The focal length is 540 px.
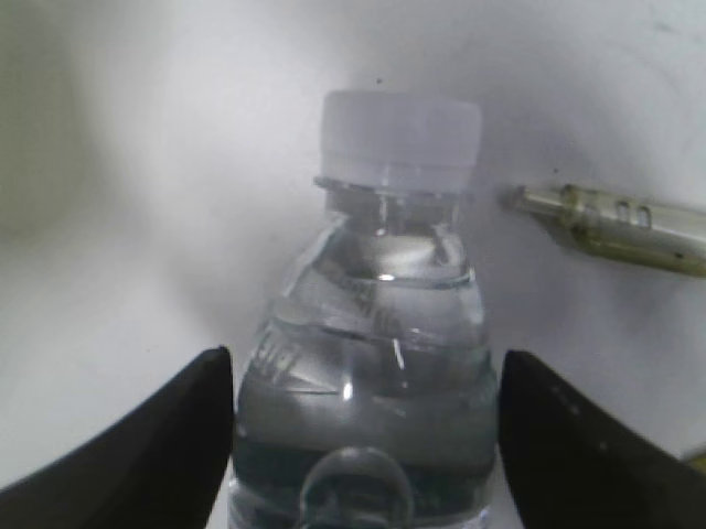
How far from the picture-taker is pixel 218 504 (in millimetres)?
167

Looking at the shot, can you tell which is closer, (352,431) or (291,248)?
(352,431)

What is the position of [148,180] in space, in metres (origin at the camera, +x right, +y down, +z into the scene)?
(-0.054, -0.017, 0.143)

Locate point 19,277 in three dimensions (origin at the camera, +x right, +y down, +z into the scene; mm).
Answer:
(-94, 9, 154)

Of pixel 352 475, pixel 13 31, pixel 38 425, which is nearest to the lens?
pixel 352 475

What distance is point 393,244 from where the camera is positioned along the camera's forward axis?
0.136 m

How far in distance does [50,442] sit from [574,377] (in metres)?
0.155

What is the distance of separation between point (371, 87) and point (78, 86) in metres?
0.074

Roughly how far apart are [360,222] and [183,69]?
0.058 metres

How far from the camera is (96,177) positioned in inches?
5.68

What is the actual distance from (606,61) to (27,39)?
5.54 inches

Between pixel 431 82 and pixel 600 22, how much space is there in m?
0.040

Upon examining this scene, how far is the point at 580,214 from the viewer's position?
12.9cm

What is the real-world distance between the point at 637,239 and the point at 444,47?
0.213ft

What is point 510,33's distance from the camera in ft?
0.417

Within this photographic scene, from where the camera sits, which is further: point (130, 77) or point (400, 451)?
point (130, 77)

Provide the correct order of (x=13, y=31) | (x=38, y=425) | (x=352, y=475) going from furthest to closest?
1. (x=38, y=425)
2. (x=13, y=31)
3. (x=352, y=475)

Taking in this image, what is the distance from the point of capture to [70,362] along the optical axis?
0.159m

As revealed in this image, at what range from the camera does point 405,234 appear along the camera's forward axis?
0.449 feet

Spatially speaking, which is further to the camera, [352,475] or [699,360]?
[699,360]

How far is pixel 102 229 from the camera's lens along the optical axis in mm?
148

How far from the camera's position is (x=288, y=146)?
13.8 cm

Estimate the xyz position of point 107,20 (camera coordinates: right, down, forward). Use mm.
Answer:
(-60, -55, 134)
